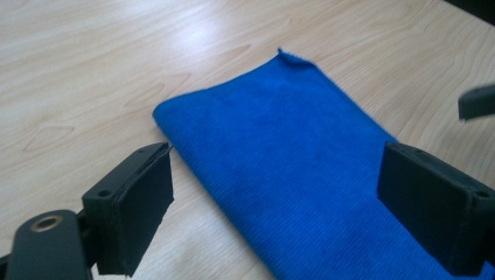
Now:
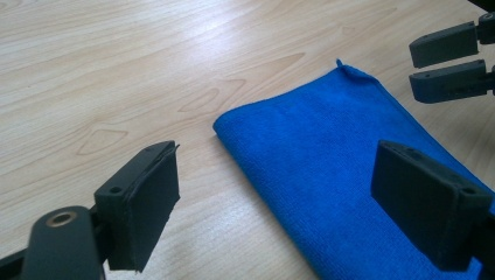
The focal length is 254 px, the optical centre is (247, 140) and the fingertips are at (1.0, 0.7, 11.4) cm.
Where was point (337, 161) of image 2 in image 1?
[272, 140]
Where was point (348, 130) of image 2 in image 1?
[284, 111]
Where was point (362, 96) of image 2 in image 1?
[301, 80]
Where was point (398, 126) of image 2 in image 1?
[334, 105]
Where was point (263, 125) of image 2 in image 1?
[198, 112]
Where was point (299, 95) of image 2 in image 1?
[238, 83]
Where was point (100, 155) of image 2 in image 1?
[46, 150]
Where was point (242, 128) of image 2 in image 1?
[177, 116]
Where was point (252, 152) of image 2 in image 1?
[184, 135]
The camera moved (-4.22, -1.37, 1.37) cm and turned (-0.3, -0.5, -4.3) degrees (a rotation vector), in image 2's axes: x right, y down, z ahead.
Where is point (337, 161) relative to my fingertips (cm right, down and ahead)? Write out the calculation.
Match in image 1: (272, 140)
Lens distortion: small
Corrected for the turn = (272, 140) rotated by (0.3, 0.5, 4.3) degrees = (274, 141)
Shift in x = 274 - 337 = -63 px
Pixels from centre = 274 - 247 = 27 px
Depth = (focal length · move right - pixels from centre · move ahead) / shift = (254 · (-4.22) - 27 · 1.37) / (-63) = (-1071.88 - 36.99) / (-63) = -1108.87 / (-63) = 17.6 cm
Right of the camera = (x - centre x) · depth / focal length = (337 - 247) · 17.6 / 254 = 6.2 cm
Down from the camera = (y - centre y) · depth / focal length = (161 - 140) · 17.6 / 254 = 1.5 cm
From the fingertips = (right, down, depth) - fingertips = (6.2, 1.5, 17.6) - (1.0, 0.7, 11.4) = (5.2, 0.8, 6.2) cm
If I closed now, would that point be between the fingertips? no
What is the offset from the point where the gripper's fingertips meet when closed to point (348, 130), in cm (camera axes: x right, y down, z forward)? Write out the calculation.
Match in image 1: (284, 111)
Lens distortion: small
Corrected for the turn = (284, 111) rotated by (0.3, 0.5, 4.3) degrees = (288, 113)
Shift in x = 288 - 348 = -60 px
Pixels from centre = 288 - 247 = 41 px
Depth = (focal length · move right - pixels from centre · move ahead) / shift = (254 · (-4.22) - 41 · 1.37) / (-60) = (-1071.88 - 56.17) / (-60) = -1128.05 / (-60) = 18.8 cm
Right of the camera = (x - centre x) · depth / focal length = (348 - 247) · 18.8 / 254 = 7.5 cm
Down from the camera = (y - centre y) · depth / focal length = (130 - 140) · 18.8 / 254 = -0.7 cm
From the fingertips = (right, down, depth) - fingertips = (7.5, -0.7, 18.8) - (1.0, 0.7, 11.4) = (6.5, -1.4, 7.4) cm
If I closed now, would that point be between the fingertips? no
